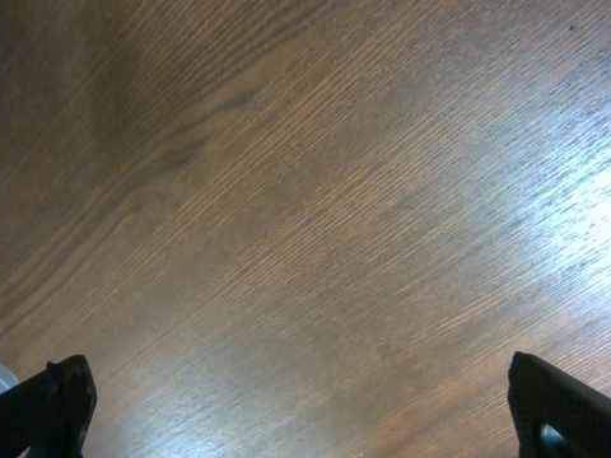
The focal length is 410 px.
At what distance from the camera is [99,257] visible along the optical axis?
0.26 meters

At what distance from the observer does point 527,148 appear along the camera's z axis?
22.3 cm

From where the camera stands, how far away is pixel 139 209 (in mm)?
250

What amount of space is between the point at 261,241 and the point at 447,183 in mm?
112

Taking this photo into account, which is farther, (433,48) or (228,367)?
(228,367)

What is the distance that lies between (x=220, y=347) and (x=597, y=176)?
24.7cm

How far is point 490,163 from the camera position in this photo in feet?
0.74

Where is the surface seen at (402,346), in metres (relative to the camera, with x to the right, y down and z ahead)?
(0.063, 0.076, 0.270)

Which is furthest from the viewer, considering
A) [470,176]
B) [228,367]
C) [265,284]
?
[228,367]

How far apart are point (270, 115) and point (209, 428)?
0.23m

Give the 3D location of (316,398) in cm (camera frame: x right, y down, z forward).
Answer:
(0.7, 11.9, 28.9)

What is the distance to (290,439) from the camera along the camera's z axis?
30.3 centimetres

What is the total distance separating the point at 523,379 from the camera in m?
0.09

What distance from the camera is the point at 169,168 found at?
240 mm

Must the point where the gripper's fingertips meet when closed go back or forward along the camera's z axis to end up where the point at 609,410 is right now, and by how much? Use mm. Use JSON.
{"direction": "back", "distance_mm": 26}

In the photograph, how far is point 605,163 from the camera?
22.3 cm

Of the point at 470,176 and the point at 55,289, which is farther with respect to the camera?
the point at 55,289

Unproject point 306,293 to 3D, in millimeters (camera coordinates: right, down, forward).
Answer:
(0, 41, 262)

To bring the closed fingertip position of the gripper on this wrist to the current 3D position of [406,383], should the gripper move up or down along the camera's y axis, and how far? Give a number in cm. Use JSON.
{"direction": "down", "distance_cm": 6.9}

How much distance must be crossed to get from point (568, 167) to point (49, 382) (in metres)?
0.25

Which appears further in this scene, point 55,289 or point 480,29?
point 55,289

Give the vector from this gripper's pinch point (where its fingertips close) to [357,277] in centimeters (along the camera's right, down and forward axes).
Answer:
(3.5, -0.4, 16.1)

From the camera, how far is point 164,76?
8.78 inches

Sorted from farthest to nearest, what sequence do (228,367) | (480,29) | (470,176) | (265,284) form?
(228,367), (265,284), (470,176), (480,29)

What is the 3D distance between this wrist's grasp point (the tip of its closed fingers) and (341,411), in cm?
22.0

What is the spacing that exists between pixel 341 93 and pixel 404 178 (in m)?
0.06

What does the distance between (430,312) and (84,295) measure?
0.749ft
